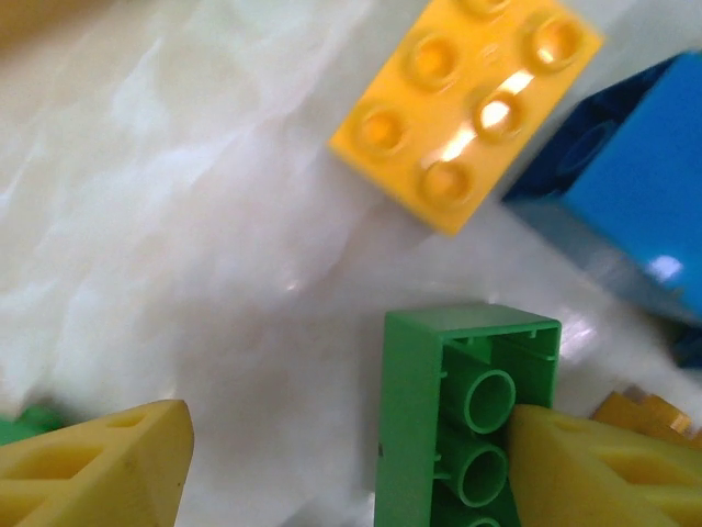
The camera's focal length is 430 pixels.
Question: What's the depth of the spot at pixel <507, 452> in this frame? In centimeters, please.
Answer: 9.2cm

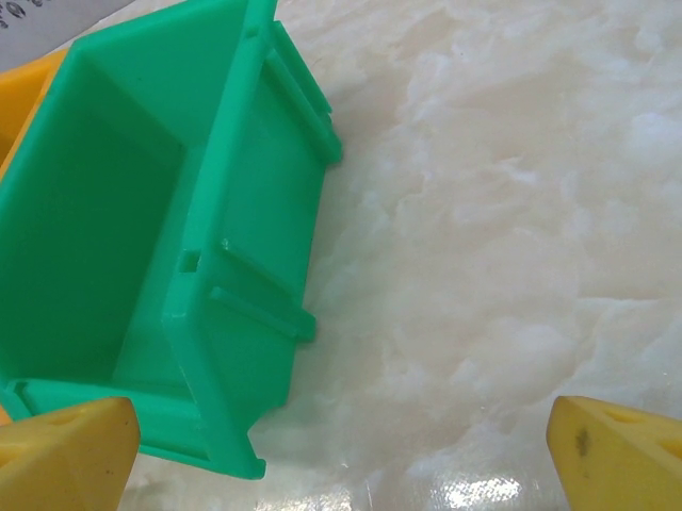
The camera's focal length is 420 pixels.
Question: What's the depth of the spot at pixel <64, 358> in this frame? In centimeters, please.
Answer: 18.7cm

